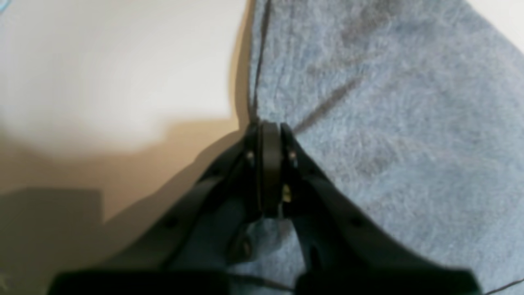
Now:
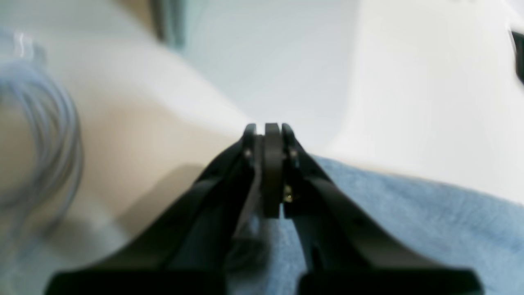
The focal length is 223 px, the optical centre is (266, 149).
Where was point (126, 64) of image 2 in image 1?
out of view
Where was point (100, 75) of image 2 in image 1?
out of view
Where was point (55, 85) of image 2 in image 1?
out of view
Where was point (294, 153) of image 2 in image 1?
on the gripper
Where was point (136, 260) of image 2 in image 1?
on the gripper
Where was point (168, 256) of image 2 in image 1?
on the gripper
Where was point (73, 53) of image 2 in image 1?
out of view
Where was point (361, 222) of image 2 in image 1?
on the gripper
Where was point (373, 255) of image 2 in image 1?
on the gripper
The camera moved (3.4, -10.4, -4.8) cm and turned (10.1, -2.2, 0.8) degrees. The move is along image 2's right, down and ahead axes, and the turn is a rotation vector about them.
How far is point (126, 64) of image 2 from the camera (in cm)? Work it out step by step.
In image 1: out of view, so can't triangulate
Depth by eye ≈ 19.2 cm
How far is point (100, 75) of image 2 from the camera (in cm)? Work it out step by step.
In image 1: out of view, so can't triangulate
Depth by eye ≈ 18.5 cm
